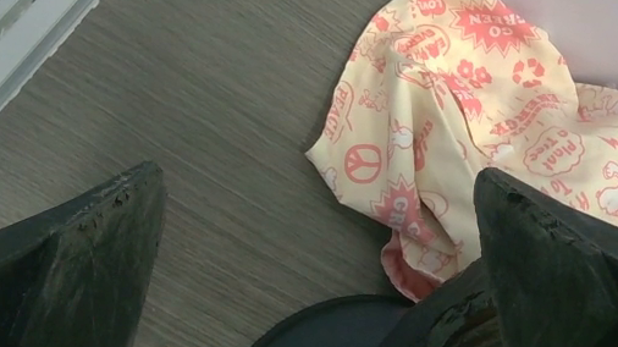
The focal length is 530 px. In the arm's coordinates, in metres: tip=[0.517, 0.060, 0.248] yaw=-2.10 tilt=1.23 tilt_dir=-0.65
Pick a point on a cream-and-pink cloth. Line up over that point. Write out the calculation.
Cream-and-pink cloth: pixel (508, 98)
Going straight down, the gripper lands at: (210, 247)
Gap right in the image ~ 0.231 m
Gap up in the image ~ 0.125 m
Image right, in the arm's axes = (cos(yaw), sin(yaw)) = (cos(-2.10), sin(-2.10)) = (-0.505, -0.863)
Image up, in the arm's axes = (-sin(yaw), cos(yaw)) = (0.863, -0.505)
Move = gap right * image right + gap up * image up = 0.231 * (-0.505, -0.863) + 0.125 * (0.863, -0.505) = (-0.009, -0.262) m
Goal = tip + move = (0.517, 0.060) + (-0.009, -0.262) = (0.508, -0.202) m
Distance to move = sqrt((-0.009)**2 + (-0.262)**2) = 0.262 m
Lined up before moving (within 0.02 m)? 0.262 >= 0.02, so no
